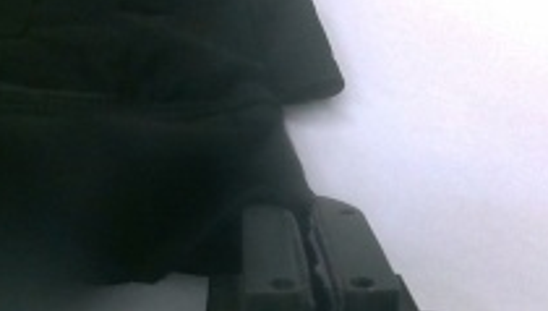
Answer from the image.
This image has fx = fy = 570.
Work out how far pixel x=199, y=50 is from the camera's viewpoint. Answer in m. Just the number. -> 0.196
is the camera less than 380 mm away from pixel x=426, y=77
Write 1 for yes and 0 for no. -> 1
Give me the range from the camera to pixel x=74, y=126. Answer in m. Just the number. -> 0.154
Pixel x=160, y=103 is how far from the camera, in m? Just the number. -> 0.182
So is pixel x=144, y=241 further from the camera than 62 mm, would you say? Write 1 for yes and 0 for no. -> 1
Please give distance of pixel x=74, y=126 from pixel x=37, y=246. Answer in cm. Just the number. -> 3.8
